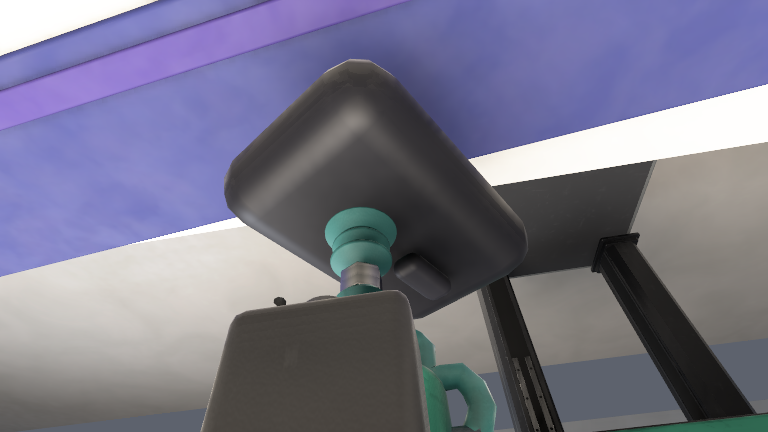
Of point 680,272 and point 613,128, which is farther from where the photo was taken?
point 680,272

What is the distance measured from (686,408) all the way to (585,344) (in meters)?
1.236

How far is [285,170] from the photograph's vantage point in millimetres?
118

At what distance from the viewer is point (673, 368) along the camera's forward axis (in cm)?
83.0

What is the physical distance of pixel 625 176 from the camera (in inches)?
35.69

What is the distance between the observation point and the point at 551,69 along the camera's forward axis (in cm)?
20.6

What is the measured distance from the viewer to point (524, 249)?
15.6cm

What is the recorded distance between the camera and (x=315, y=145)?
0.113 m

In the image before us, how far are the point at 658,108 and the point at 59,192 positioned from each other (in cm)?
36.5

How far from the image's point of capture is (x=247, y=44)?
187 millimetres

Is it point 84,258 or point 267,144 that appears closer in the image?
point 267,144

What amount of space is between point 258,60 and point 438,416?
182 mm

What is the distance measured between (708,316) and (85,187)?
7.813 feet

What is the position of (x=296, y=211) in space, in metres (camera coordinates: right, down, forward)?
(-0.029, -0.001, 0.127)

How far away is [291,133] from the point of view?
115 millimetres

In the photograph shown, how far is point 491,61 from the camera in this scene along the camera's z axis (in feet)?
0.662

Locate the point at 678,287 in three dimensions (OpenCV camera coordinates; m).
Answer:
(1.251, 0.304, 1.658)

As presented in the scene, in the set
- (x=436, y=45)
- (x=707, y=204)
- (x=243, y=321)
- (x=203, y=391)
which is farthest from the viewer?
(x=203, y=391)

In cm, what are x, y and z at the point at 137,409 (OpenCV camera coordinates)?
(-139.3, 109.3, 220.5)

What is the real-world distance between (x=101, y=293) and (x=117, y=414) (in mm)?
1207

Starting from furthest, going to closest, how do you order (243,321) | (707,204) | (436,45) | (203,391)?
(203,391), (707,204), (436,45), (243,321)

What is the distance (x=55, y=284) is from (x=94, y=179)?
1.616m
